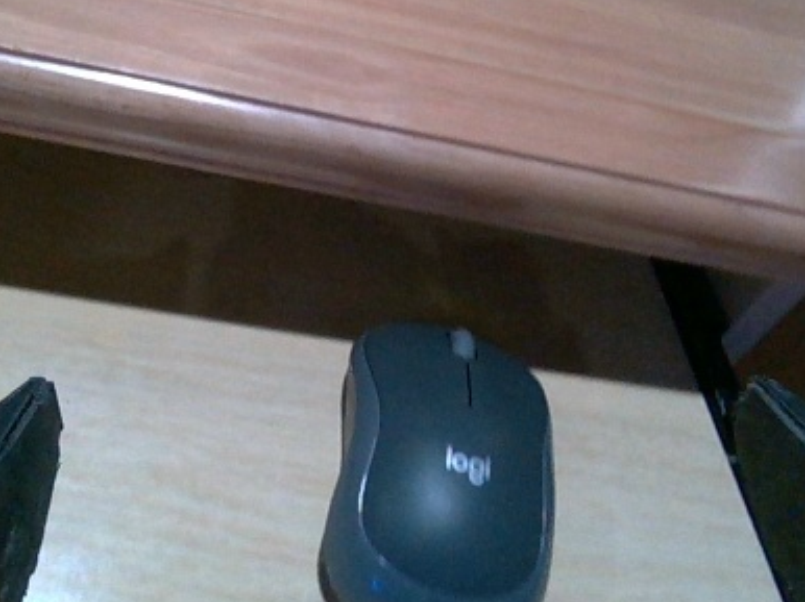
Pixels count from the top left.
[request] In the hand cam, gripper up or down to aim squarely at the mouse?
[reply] Down
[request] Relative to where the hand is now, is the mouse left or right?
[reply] Right
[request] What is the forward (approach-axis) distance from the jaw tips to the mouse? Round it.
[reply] 0.06 meters
